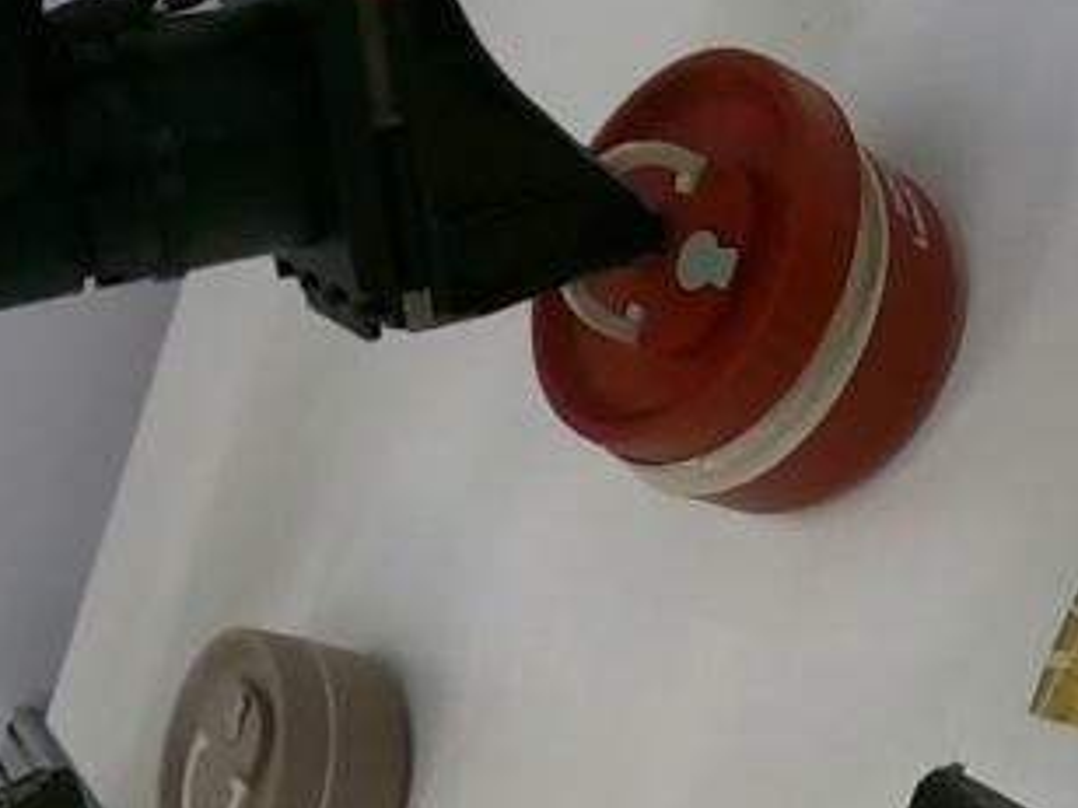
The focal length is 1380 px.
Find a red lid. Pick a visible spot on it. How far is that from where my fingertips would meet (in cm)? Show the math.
Where the fingertips would meet: pixel (486, 792), depth ≈ 14.9 cm
Red lid: pixel (743, 155), depth ≈ 36.6 cm
Ahead = object depth - fingertip depth = 36.6 - 14.9 = 21.7 cm
Right of the fingertips ≈ 6.3 cm
Down from the fingertips ≈ -14.1 cm
Distance = √(ahead² + right² + down²) = √(21.7² + 6.3² + (-14.1)²) = 26.6 cm
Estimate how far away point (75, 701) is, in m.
0.906
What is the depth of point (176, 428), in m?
0.858
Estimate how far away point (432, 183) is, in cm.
33.0
